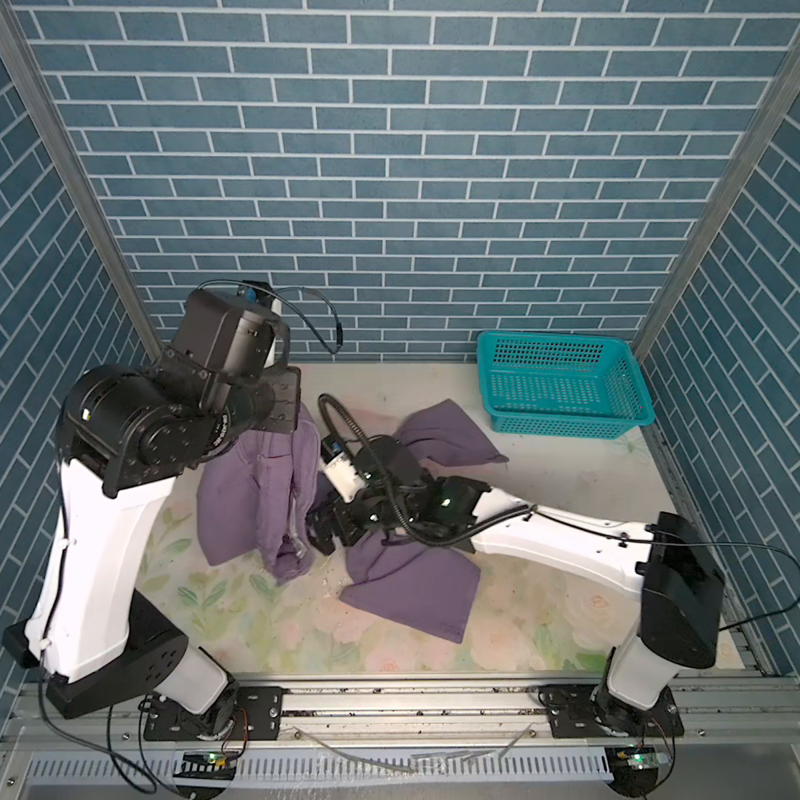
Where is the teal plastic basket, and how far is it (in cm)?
(532, 385), 118.9 cm
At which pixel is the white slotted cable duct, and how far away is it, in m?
(561, 765), 0.715 m
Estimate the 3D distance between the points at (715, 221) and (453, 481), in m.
0.809
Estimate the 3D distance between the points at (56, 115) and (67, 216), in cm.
16.1
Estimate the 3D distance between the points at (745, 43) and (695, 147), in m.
0.153
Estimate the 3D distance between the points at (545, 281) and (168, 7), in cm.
82.7
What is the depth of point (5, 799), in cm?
69.5
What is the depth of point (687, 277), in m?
1.049
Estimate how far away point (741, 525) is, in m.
0.911
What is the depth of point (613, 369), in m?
1.161
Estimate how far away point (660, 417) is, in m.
1.170
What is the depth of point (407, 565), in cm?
86.2
